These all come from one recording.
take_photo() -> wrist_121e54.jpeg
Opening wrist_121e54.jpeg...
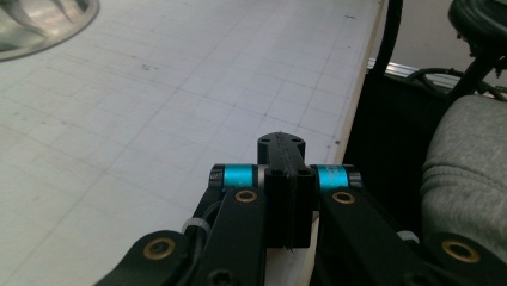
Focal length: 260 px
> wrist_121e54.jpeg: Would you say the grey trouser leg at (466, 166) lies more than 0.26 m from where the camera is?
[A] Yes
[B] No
B
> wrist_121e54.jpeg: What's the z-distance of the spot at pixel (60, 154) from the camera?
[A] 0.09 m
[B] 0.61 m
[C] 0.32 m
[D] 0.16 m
D
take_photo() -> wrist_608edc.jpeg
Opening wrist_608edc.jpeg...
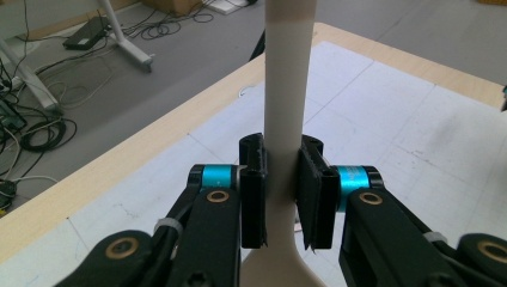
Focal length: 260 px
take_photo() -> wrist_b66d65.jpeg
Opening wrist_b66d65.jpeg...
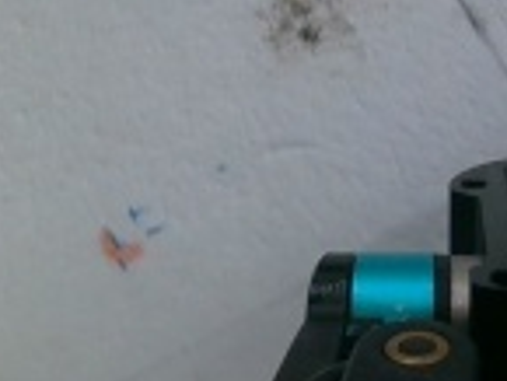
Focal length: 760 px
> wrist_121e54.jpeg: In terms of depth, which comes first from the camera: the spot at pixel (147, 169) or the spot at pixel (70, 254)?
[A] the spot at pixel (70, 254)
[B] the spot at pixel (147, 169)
A
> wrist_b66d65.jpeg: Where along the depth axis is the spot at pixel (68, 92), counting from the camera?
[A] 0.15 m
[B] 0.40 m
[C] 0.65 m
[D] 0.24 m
A
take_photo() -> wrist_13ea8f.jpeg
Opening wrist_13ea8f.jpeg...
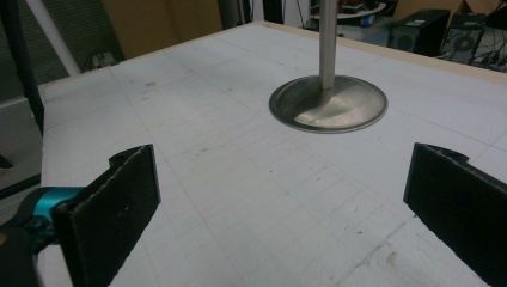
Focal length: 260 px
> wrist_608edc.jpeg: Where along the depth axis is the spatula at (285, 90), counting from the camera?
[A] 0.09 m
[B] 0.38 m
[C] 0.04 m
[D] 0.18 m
A
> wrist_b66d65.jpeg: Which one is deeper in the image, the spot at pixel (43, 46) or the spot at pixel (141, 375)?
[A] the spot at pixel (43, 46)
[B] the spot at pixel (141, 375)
A
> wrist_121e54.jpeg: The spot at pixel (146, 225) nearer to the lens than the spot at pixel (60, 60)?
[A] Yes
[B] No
A
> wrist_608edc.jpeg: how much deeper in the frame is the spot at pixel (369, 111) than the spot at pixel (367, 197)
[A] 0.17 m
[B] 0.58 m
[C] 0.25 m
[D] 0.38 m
D
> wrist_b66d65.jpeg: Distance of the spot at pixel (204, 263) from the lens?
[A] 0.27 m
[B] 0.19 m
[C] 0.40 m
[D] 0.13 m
D
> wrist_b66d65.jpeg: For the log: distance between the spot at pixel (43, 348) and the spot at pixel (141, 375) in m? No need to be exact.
0.02 m.
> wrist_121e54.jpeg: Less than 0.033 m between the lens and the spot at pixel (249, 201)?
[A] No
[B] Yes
A
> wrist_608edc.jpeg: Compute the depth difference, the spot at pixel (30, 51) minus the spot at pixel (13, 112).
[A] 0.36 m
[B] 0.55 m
B
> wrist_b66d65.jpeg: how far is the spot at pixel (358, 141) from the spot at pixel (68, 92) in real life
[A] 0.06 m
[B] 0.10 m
A
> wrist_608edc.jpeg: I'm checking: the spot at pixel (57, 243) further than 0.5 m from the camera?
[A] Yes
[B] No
B
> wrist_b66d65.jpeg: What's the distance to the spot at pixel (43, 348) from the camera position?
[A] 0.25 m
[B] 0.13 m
B
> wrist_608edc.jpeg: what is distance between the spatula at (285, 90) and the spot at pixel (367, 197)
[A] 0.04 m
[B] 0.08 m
A
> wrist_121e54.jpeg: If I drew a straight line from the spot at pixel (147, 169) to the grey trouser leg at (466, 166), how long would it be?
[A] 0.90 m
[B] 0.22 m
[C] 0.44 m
B
